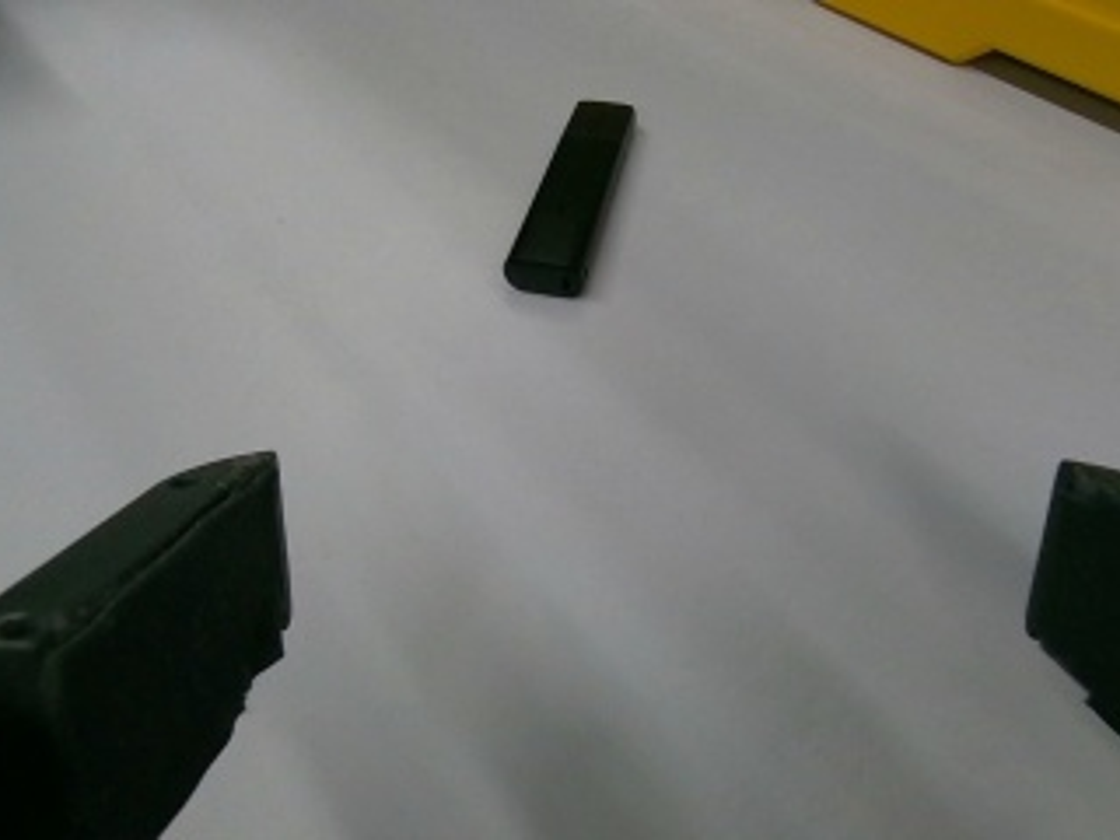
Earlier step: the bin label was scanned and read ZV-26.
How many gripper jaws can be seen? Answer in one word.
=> Two
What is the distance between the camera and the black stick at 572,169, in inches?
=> Approx. 7.3 inches.
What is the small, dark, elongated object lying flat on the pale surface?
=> It is a slim black stick-shaped object that resembles a USB flash drive.
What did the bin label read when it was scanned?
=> The bin label read ZV-26.
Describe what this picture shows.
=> A gripper's two dark jaws are open over a pale surface where a small black stick-like object lies, with part of something yellow in the top right corner.
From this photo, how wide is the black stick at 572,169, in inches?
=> Approx. 0.7 inches.
